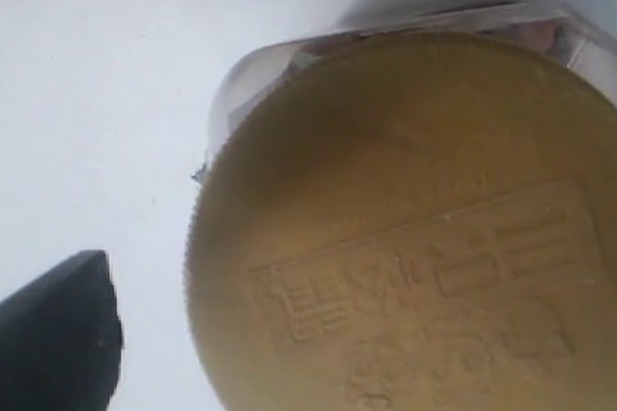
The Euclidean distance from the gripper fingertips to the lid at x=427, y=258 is 10 millimeters.
